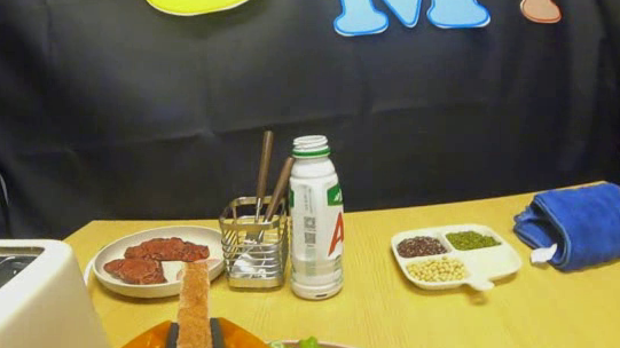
> i need the depth for the white bottle located at column 315, row 219
Approximately 39.1 cm.
> Need depth of point column 140, row 235 from the camera.
Estimated at 55.8 cm.
> Looking at this photo, what's the depth of point column 390, row 307?
Point column 390, row 307 sits about 38.6 cm away.
> how far away is point column 499, row 151 from the camera in this shot
Roughly 77.0 cm.
> What's the depth of point column 235, row 20 in this frame?
Roughly 67.7 cm.
> Determine whether point column 352, row 73 is positioned farther from the camera than point column 23, row 327. True or false?
true
